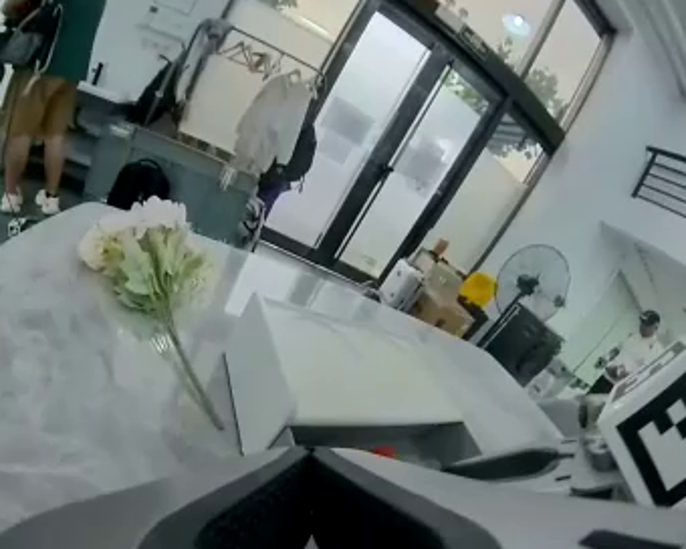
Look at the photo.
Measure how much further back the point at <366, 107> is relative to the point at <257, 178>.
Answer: 1.8 ft.
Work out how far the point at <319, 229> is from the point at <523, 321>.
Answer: 7.7 ft.
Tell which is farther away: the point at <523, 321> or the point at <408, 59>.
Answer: The point at <523, 321>.
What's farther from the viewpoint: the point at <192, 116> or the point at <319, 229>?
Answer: The point at <319, 229>.
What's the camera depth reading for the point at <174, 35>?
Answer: 5.5 ft.
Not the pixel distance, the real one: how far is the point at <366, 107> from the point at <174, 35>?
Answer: 5.4 ft.
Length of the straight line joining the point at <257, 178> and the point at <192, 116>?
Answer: 2.9 ft.
